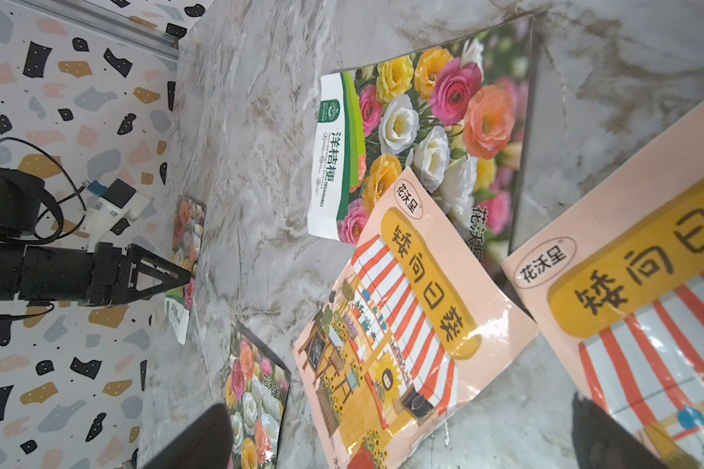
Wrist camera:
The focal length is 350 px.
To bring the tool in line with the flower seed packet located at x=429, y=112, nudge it right.
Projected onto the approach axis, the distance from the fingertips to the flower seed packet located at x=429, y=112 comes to 148 millimeters.
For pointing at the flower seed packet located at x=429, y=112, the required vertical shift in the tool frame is up.
